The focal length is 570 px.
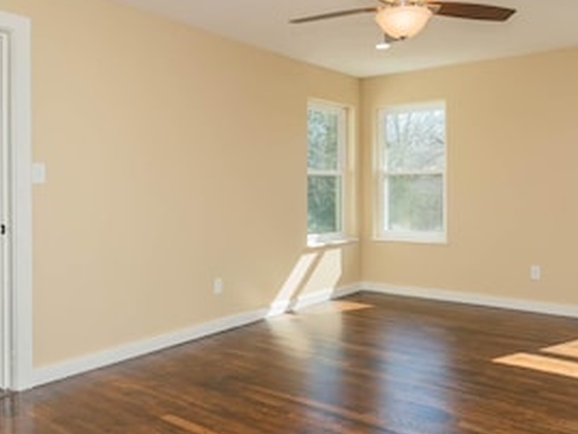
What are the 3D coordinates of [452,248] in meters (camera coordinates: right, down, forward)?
(1.71, 0.31, 5.87)

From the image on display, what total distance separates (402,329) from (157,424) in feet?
7.95

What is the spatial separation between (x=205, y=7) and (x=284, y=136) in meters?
1.74

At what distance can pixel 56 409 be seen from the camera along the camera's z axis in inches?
125

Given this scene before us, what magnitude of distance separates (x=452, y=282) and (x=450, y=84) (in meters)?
2.05

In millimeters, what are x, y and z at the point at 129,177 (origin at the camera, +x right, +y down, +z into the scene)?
(-1119, -296, 4067)

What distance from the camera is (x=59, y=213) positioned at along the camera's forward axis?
12.0 feet

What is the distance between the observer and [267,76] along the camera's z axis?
5.20m

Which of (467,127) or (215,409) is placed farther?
(467,127)

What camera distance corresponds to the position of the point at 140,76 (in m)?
4.08

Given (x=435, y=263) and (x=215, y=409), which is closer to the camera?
(x=215, y=409)

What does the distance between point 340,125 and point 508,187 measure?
1.95 metres

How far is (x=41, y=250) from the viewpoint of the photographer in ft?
11.7

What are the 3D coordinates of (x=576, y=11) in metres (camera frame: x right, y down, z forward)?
(2.08, -1.49, 3.96)

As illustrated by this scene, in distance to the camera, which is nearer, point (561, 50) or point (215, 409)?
point (215, 409)

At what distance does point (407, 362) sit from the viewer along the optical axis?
391 cm

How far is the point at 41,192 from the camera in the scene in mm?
3555

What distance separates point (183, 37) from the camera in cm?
438

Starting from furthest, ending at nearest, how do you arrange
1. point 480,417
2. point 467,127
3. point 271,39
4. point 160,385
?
point 467,127
point 271,39
point 160,385
point 480,417

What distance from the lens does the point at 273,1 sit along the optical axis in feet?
12.4

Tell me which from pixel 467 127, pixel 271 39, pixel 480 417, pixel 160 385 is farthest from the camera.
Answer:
pixel 467 127

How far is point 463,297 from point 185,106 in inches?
133

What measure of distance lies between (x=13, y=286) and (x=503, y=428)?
9.27 ft
